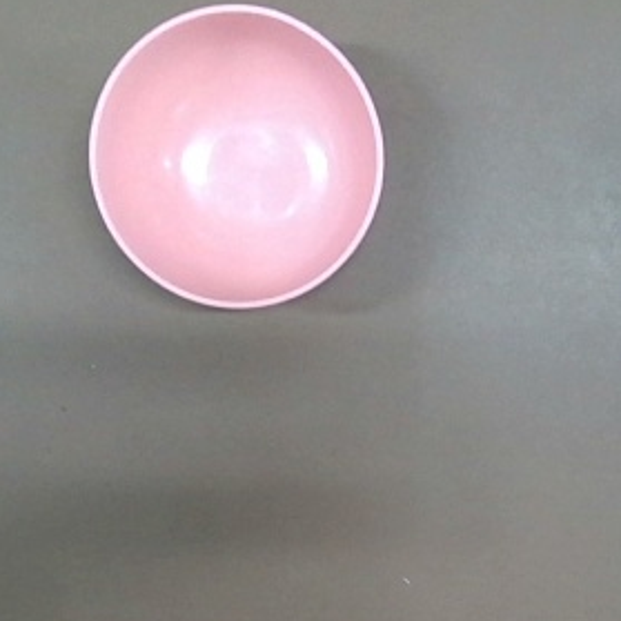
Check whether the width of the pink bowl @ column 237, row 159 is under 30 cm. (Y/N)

Y

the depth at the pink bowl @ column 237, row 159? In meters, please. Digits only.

0.431

